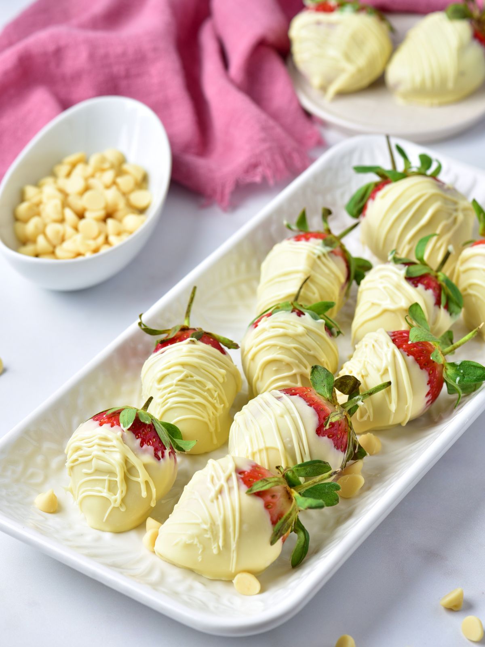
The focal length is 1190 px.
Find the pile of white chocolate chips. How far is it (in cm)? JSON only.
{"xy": [81, 206], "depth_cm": 56.3}
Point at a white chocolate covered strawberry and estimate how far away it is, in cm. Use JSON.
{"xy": [241, 516], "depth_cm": 39.7}
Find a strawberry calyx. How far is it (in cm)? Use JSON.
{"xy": [301, 498], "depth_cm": 39.5}
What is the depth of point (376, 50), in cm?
62.3
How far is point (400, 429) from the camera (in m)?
0.463
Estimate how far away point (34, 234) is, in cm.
55.3
